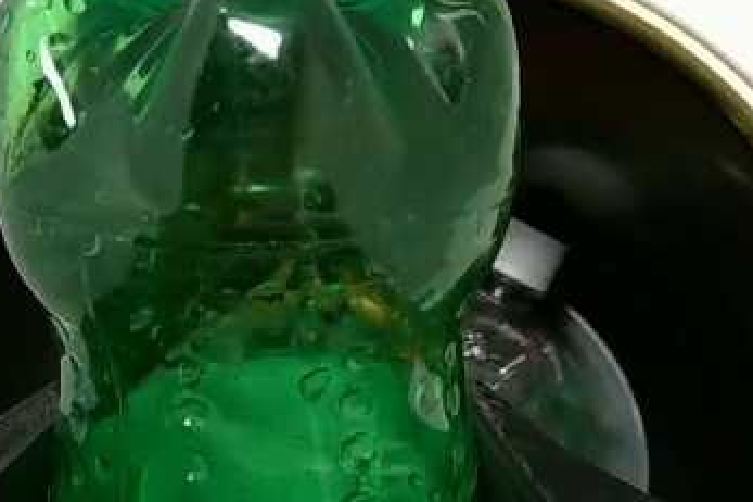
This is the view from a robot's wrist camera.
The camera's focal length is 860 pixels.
> Quick check: fingertips to the small bottle seen at <534, 353>, along the approach axis, how far in mm? Number only.
107
> Looking at the image, how far left or right of the fingertips is the small bottle seen at <534, 353> in mm? Number only. Use signs: + is left.
-91
> How far from the tips of my gripper is the green bottle seen at <257, 164> in mm? Number only.
64
